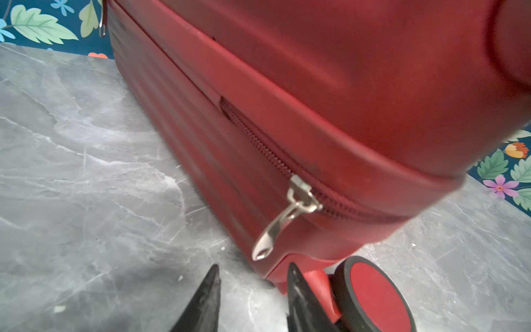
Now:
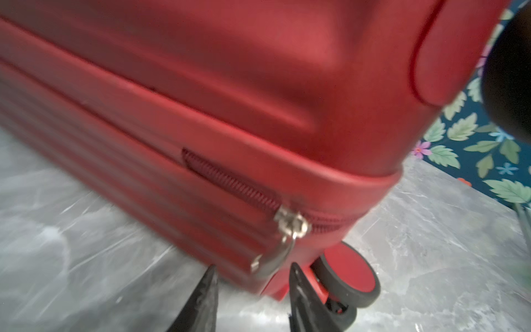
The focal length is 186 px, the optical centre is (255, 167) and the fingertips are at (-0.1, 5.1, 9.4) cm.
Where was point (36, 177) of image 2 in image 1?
[156, 136]
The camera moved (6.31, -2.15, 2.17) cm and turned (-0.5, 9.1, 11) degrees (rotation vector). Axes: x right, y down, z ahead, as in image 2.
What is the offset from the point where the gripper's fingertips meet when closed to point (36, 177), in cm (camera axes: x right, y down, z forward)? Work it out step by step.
Match in image 1: (156, 136)
Lens distortion: small
Corrected for the turn = (156, 136) rotated by (0.5, -9.1, -11) degrees = (109, 156)
Disparity in x = 109 - 36 = 73 px
Pixels from centre = 109 - 255 = -146 px
Depth = (focal length * move right - pixels from centre * move ahead) / disparity = (186 * 6.31 - (-146) * 2.17) / 73 = (1173.66 - (-316.82)) / 73 = 1490.48 / 73 = 20.4 cm
Right of the camera ~ -24.2 cm
Down from the camera ~ 0.9 cm
Offset = (right, down, depth) - fingertips = (-24.2, 0.9, 20.4) - (-0.1, 5.1, 9.4) = (-24.1, -4.2, 11.0) cm
Is that point where the fingertips would close? no
